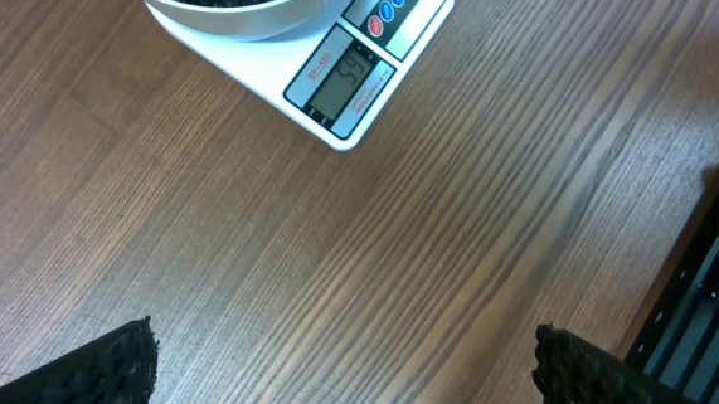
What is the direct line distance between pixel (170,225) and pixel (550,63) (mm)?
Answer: Roughly 313 millimetres.
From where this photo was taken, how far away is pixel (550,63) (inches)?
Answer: Roughly 12.7 inches.
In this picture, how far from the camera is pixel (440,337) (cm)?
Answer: Roughly 29.6 centimetres.
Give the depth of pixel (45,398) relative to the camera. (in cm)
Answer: Roughly 6.3 centimetres.
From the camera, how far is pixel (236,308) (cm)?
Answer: Roughly 28.6 centimetres.
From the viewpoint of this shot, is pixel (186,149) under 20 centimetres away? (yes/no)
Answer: No.
